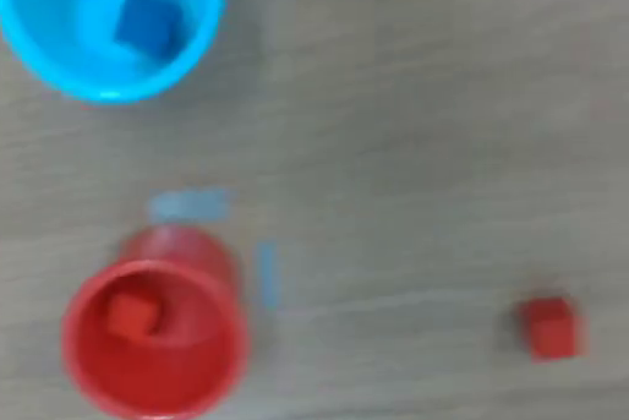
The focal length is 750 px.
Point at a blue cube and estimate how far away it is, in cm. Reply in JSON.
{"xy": [148, 23], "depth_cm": 36.4}
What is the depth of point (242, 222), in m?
0.431
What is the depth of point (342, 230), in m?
0.430
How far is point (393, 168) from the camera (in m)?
0.416
